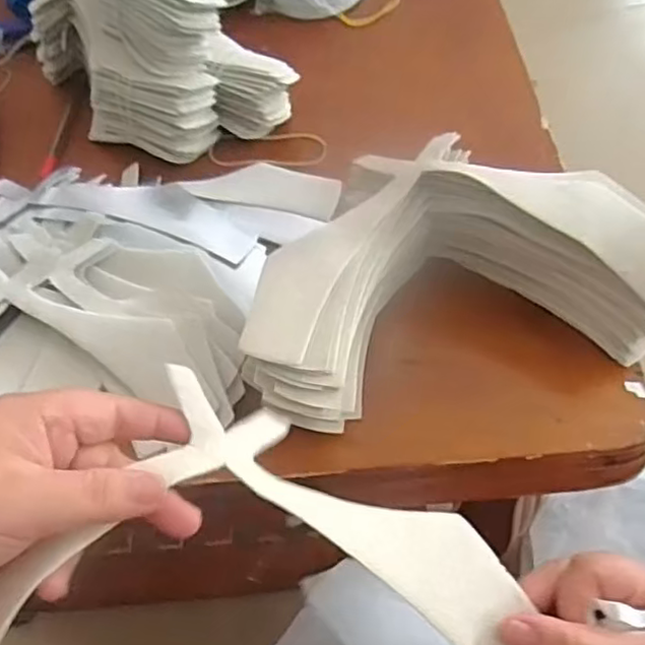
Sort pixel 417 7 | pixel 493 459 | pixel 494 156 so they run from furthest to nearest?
pixel 417 7 → pixel 494 156 → pixel 493 459

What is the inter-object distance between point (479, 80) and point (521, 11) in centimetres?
180.2

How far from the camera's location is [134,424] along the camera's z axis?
0.945ft

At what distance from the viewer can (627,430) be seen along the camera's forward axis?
460mm

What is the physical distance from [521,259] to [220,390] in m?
0.232

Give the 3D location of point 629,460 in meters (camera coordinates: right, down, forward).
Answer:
(0.213, 0.097, 0.468)

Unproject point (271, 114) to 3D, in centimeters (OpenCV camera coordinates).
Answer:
(-4.5, -17.9, 59.9)

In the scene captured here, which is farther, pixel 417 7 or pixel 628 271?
pixel 417 7

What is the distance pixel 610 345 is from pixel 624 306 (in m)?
0.038

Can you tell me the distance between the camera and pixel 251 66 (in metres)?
0.566

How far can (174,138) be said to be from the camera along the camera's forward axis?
1.829 feet

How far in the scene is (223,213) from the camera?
0.545 m

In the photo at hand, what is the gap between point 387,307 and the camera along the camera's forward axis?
0.517 meters

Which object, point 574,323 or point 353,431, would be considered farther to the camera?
point 574,323

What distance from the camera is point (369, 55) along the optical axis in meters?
0.682

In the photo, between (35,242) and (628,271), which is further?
(35,242)

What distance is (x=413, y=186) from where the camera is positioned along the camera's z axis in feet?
1.524

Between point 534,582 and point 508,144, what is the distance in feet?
1.326

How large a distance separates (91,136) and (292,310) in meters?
0.314

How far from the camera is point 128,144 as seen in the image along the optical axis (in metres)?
0.593

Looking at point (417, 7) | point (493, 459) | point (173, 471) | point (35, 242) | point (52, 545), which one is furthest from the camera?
point (417, 7)

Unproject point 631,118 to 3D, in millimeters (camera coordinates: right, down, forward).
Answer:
(657, -431, 1500)

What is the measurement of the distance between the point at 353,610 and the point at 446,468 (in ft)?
0.385
